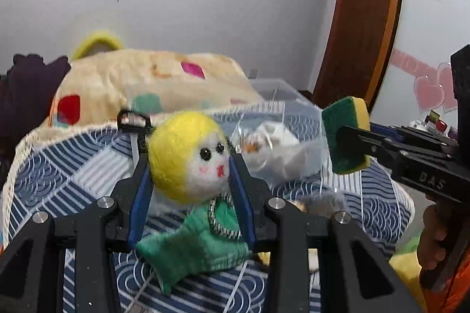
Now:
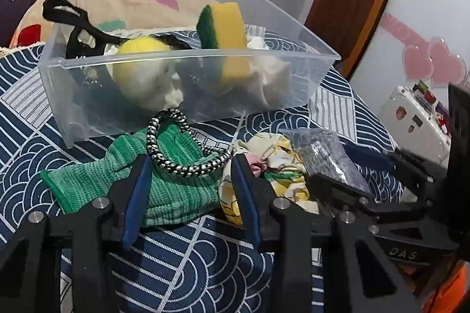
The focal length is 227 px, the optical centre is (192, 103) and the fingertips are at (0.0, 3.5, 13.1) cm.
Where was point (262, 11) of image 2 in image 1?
[281, 96]
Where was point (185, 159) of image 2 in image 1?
[234, 226]
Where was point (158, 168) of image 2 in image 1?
[218, 234]
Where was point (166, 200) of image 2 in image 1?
[224, 253]
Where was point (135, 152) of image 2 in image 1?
[202, 225]
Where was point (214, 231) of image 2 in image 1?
[254, 270]
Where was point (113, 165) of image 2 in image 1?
[188, 235]
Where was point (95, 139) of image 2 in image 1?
[164, 214]
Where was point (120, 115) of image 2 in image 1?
[180, 194]
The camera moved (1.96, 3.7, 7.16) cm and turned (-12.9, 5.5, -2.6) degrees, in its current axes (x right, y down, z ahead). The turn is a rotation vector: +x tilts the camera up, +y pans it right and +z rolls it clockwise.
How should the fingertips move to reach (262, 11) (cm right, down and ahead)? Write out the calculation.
Match in image 1: (281, 96)
Lens distortion: too large to triangulate
Estimated depth ≈ 29.5 cm
Right of the camera ≈ 10.0 cm
Down from the camera ≈ -13.2 cm
From the fingertips = (right, down, depth) − fingertips = (10.0, -13.2, 29.5) − (0.0, 3.5, 13.1) = (10.0, -16.7, 16.4) cm
Between the fingers? no
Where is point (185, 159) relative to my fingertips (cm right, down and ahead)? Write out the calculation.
Match in image 1: (234, 226)
Lens distortion: too large to triangulate
Estimated depth ≈ 13.9 cm
Right of the camera = (x − centre x) × depth ÷ focal length = (185 − 192) × 13.9 ÷ 227 = -0.4 cm
Down from the camera = (y − centre y) × depth ÷ focal length = (159 − 103) × 13.9 ÷ 227 = 3.4 cm
From the fingertips = (right, down, depth) − fingertips = (-0.4, 3.4, 13.9) − (0.0, 3.5, 13.1) = (-0.4, -0.1, 0.8) cm
Between the fingers? maybe
